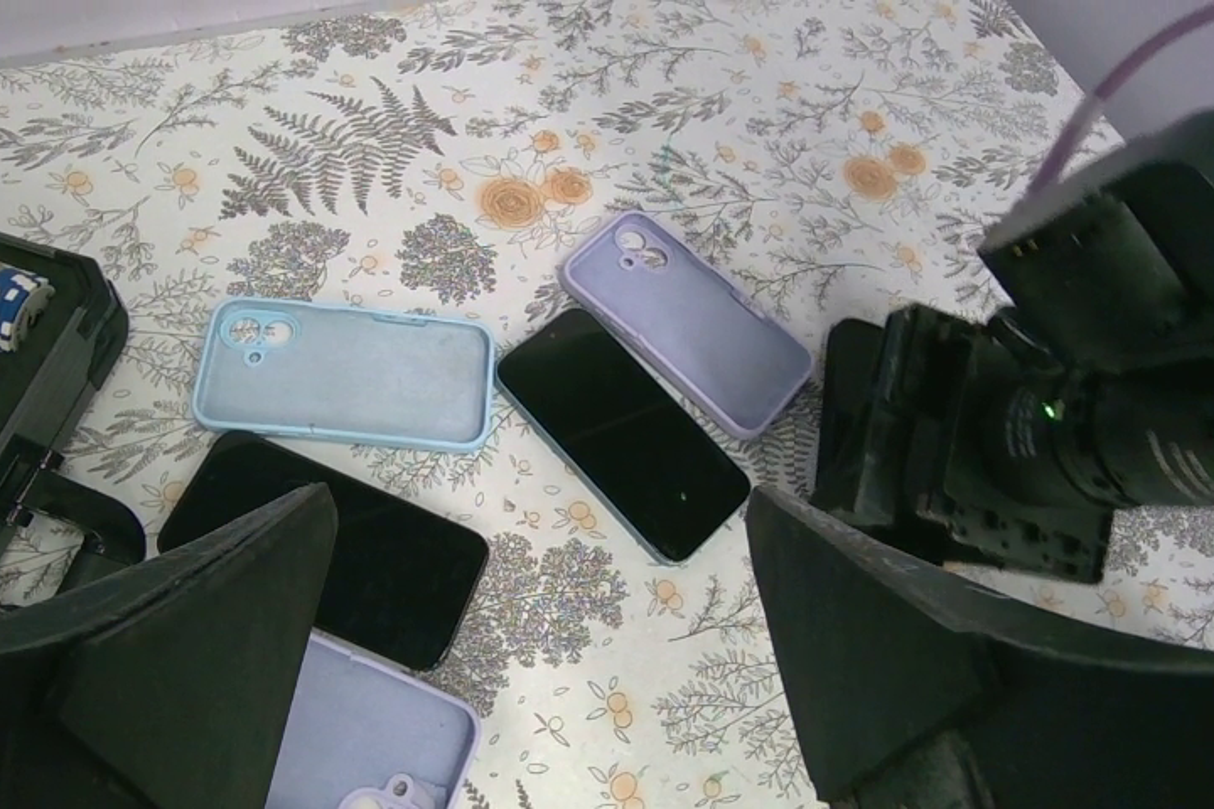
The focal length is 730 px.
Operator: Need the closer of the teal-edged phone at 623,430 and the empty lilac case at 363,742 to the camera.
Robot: the empty lilac case
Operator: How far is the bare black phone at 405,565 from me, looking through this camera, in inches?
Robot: 13.8 inches
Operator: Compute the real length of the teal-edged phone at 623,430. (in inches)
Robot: 5.7 inches
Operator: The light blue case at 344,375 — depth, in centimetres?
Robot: 38.9 centimetres
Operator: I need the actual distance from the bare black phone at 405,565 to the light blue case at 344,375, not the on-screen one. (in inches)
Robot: 4.3 inches
